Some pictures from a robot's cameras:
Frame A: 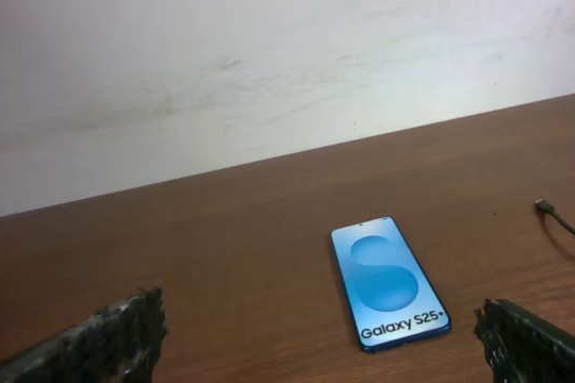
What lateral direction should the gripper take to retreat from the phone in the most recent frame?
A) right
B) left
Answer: B) left
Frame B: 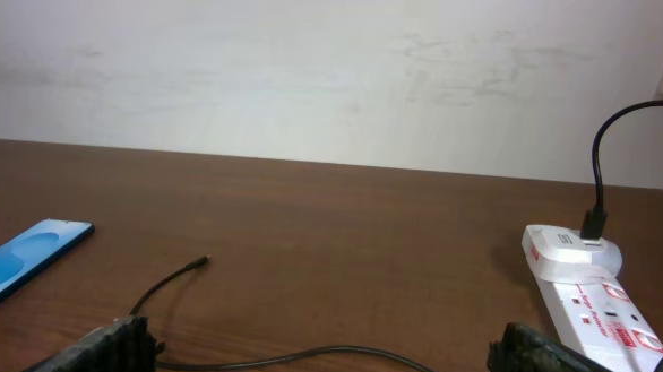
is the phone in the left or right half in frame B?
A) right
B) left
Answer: B) left
